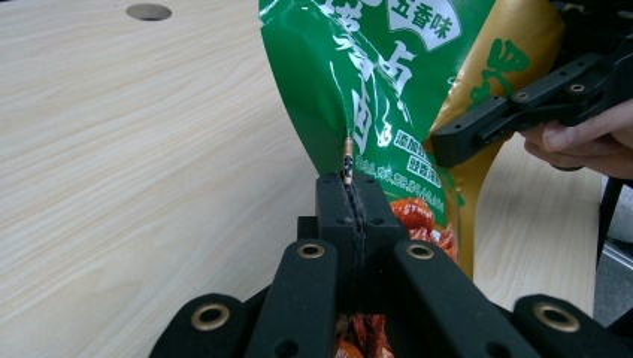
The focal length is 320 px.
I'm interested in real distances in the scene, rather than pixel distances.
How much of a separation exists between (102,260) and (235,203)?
0.08 metres

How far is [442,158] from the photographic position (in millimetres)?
164

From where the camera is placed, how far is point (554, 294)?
22.3cm

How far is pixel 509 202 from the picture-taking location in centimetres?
27.6

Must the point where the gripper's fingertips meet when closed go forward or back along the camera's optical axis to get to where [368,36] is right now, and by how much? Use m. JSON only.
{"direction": "forward", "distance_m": 0.034}

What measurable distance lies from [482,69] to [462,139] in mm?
40

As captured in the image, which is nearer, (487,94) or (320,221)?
(320,221)

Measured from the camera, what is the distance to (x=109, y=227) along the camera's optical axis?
196 mm

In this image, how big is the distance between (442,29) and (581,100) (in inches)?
3.04

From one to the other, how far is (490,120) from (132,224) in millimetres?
213

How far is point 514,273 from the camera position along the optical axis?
0.23 m

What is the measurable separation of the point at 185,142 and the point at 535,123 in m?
0.23

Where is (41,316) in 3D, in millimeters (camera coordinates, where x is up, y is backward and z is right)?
(-69, -159, -136)

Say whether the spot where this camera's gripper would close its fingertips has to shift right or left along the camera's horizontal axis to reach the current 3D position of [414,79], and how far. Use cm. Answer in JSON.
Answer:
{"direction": "right", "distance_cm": 3.8}

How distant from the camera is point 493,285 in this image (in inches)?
8.61

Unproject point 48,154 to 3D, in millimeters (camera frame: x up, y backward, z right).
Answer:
(17, -224, -186)

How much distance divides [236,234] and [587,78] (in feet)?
0.69

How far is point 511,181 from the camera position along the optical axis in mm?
296

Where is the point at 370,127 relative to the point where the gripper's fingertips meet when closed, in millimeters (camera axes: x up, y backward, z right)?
(27, -15, 11)

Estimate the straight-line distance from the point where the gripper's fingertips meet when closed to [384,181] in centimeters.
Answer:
2.2

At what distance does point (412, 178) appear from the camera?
0.13 metres

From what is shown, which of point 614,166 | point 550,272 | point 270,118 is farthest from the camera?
point 270,118

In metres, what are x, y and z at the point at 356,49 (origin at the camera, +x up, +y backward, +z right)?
(0.051, -0.127, 0.016)

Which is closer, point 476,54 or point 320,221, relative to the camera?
point 320,221

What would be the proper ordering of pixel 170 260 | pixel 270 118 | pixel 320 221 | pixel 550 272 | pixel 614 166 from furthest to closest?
pixel 270 118
pixel 550 272
pixel 614 166
pixel 170 260
pixel 320 221

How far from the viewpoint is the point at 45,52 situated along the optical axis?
29.6 cm

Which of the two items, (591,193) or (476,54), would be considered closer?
(476,54)
